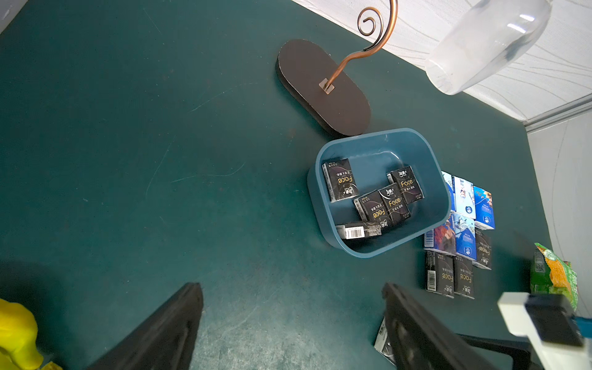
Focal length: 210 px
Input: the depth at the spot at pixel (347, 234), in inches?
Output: Roughly 11.6in from the viewpoint.
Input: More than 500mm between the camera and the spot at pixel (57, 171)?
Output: no
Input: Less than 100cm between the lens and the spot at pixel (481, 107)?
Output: yes
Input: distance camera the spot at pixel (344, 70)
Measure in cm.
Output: It's about 43.6cm away.
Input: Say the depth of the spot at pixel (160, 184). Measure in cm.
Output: It's roughly 28.0cm from the lens.
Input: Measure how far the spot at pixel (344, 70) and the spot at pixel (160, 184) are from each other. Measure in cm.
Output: Approximately 39.5cm.
